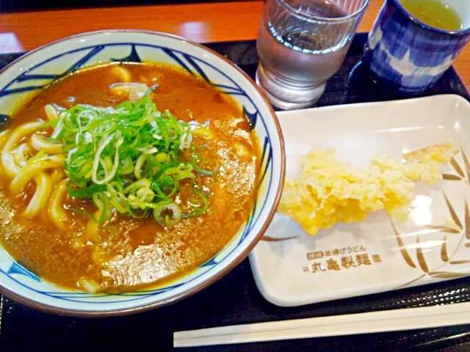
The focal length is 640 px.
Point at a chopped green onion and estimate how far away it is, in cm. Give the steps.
Pixel: (131, 160)
Opposite edges: (51, 125), (206, 196)
Size in the image = √((206 − 51)² + (196 − 125)²) = 170 px
True size ≈ 11.5 cm
Depth = focal length × true size / size in the image = 640 × 11.5 / 170 = 43.3 cm
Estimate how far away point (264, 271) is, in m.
0.462
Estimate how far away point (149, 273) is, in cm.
40.7
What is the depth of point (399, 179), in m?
0.509
